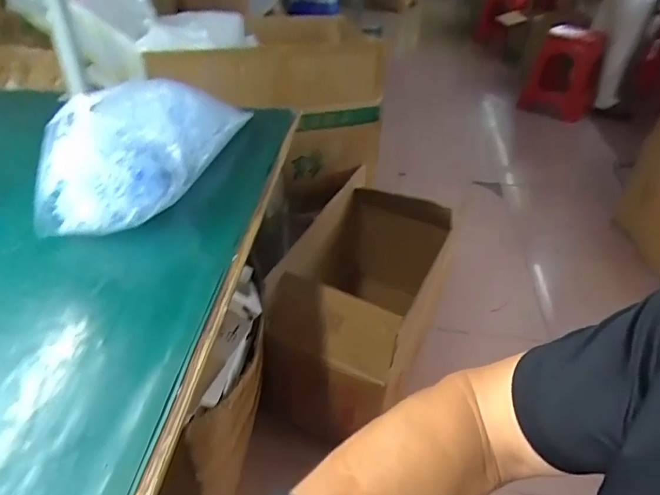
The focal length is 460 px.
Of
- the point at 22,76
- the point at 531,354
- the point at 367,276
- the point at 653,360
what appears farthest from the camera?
the point at 367,276

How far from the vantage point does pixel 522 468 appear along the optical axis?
1.071ft

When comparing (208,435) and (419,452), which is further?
(208,435)

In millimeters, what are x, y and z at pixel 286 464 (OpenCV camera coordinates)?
(-111, 549, 1156)

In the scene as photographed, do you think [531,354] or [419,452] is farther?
[531,354]

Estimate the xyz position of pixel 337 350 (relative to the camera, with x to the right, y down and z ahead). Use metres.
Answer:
(0.016, 0.223, 0.986)

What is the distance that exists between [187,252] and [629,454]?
52.9 centimetres

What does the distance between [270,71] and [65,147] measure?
2.176 ft

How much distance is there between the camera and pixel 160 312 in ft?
1.603

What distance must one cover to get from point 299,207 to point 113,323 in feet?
3.450

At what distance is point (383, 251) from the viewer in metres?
1.409

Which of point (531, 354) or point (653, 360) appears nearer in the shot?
point (653, 360)

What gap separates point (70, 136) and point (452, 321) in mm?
1264

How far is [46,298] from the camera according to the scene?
490 millimetres

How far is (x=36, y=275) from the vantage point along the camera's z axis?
1.697 ft

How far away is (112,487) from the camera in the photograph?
34.7 centimetres

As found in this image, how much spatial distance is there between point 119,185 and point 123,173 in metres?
0.016

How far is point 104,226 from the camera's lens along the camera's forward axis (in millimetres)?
557

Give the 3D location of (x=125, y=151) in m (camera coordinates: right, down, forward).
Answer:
(-0.246, -0.115, 0.549)

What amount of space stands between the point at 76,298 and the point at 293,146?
0.821 metres

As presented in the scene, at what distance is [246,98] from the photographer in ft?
4.038

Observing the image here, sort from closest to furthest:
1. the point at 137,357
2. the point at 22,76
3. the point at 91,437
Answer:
1. the point at 91,437
2. the point at 137,357
3. the point at 22,76

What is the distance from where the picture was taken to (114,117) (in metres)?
0.564
